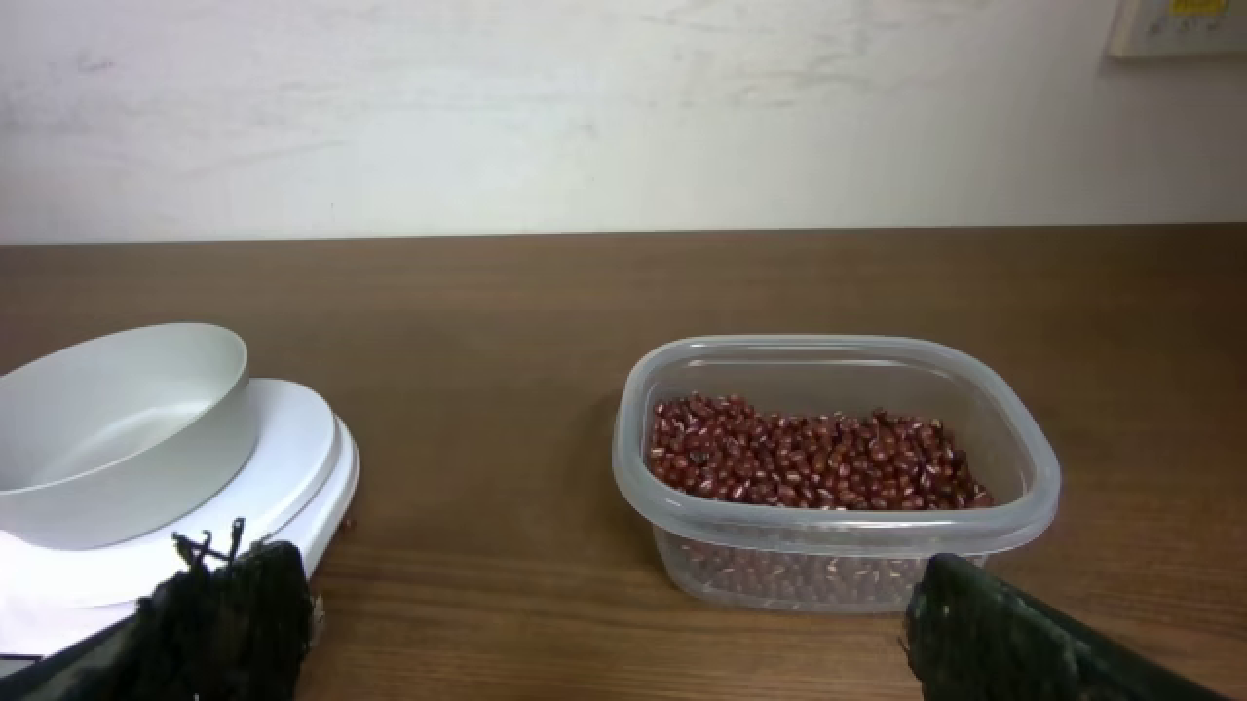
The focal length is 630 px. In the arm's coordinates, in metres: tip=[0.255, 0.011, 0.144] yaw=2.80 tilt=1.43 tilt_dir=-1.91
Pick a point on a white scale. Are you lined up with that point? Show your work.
White scale: pixel (71, 590)
Where the gripper would land, going straight down: below the image
Gap right in the image ~ -0.225 m
Gap up in the image ~ 0.095 m
Image right, in the arm's axes = (cos(yaw), sin(yaw)) = (cos(2.80), sin(2.80)) = (-0.942, 0.335)
Image up, in the arm's axes = (-sin(yaw), cos(yaw)) = (-0.335, -0.942)
Move = gap right * image right + gap up * image up = -0.225 * (-0.942, 0.335) + 0.095 * (-0.335, -0.942) = (0.180, -0.165) m
Target = tip + move = (0.255, 0.011) + (0.180, -0.165) = (0.435, -0.154) m
Length of the move = sqrt(0.180**2 + (-0.165)**2) = 0.244 m
Lined up (within 0.02 m)? 0.244 >= 0.02, so no
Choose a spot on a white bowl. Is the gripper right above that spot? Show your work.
White bowl: pixel (127, 421)
Where the gripper would land, going straight down: below the image
Gap right in the image ~ -0.261 m
Gap up in the image ~ 0.191 m
Image right, in the arm's axes = (cos(yaw), sin(yaw)) = (cos(2.80), sin(2.80)) = (-0.942, 0.335)
Image up, in the arm's axes = (-sin(yaw), cos(yaw)) = (-0.335, -0.942)
Move = gap right * image right + gap up * image up = -0.261 * (-0.942, 0.335) + 0.191 * (-0.335, -0.942) = (0.182, -0.267) m
Target = tip + move = (0.255, 0.011) + (0.182, -0.267) = (0.437, -0.256) m
Length of the move = sqrt(0.182**2 + (-0.267)**2) = 0.323 m
Lined up (within 0.02 m)? 0.323 >= 0.02, so no
